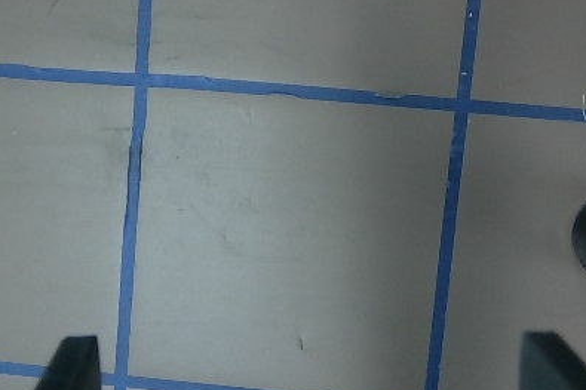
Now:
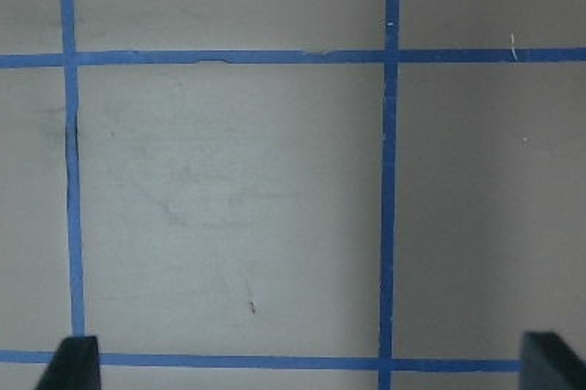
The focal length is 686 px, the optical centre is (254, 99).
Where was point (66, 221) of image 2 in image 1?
[120, 241]
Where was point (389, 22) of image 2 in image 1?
[463, 72]
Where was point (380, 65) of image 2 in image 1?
[451, 114]
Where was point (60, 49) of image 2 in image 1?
[132, 69]
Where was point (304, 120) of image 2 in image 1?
[370, 161]
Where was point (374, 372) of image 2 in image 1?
out of view
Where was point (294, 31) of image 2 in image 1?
[368, 72]
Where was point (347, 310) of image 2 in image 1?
[395, 355]
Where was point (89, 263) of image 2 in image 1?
[140, 285]
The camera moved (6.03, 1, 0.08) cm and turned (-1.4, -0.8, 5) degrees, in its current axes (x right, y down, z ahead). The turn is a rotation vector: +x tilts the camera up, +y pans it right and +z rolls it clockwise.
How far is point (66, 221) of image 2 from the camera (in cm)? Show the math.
In image 1: (120, 241)
Lens distortion: small
Corrected for the turn = (120, 241) rotated by (1.4, 0.8, -5) degrees = (143, 234)
Disparity in x = 143 - 66 = 77 px
Pixels from centre = 143 - 254 = -111 px
Depth = (focal length * move right - pixels from centre * move ahead) / disparity = (686 * 6.03 - (-111) * 0.08) / 77 = (4136.58 - (-8.88)) / 77 = 4145.46 / 77 = 53.8 cm
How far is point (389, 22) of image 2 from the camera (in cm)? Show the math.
In image 1: (463, 72)
Lens distortion: small
Corrected for the turn = (463, 72) rotated by (1.4, 0.8, -5) degrees = (470, 36)
Disparity in x = 470 - 389 = 81 px
Pixels from centre = 470 - 254 = 216 px
Depth = (focal length * move right - pixels from centre * move ahead) / disparity = (686 * 6.03 - 216 * 0.08) / 81 = (4136.58 - 17.28) / 81 = 4119.3 / 81 = 50.9 cm
